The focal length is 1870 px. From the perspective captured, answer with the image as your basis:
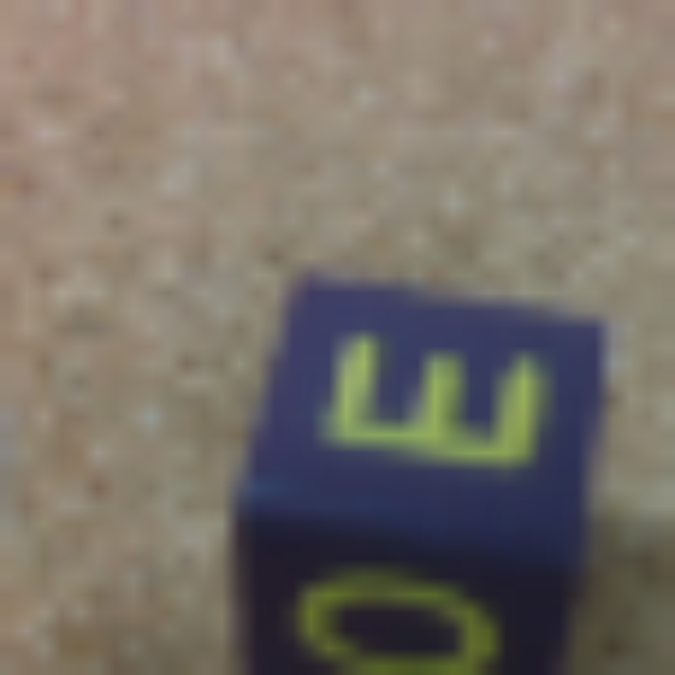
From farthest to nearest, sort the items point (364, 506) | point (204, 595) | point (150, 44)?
1. point (150, 44)
2. point (204, 595)
3. point (364, 506)

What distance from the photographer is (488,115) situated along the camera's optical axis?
10.95 inches

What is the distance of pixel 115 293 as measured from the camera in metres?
0.253

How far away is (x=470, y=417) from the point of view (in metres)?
0.195

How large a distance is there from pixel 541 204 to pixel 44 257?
0.069 metres

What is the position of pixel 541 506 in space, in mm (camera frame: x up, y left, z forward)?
(-17, -21, 188)

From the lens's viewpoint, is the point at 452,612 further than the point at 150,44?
No

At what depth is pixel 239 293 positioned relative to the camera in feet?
0.830

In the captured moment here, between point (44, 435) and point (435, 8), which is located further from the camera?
point (435, 8)

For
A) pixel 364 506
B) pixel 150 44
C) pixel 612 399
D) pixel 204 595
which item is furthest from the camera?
pixel 150 44

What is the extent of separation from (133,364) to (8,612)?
4.0cm

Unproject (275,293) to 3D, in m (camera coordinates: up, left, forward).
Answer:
(0.006, 0.008, 0.253)

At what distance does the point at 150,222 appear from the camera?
0.262 m

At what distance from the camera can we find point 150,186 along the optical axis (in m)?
0.266

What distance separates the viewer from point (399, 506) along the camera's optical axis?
0.620 feet

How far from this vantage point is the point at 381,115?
278 mm

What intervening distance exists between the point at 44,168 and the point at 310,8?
52mm

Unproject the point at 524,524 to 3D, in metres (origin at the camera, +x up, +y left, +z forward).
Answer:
(-0.019, -0.019, 0.187)

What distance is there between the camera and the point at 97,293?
0.828 ft

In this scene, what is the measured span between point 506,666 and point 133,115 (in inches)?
4.42

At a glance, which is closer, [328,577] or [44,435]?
[328,577]

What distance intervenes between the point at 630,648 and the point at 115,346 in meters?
0.078

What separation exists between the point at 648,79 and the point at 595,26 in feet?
0.046
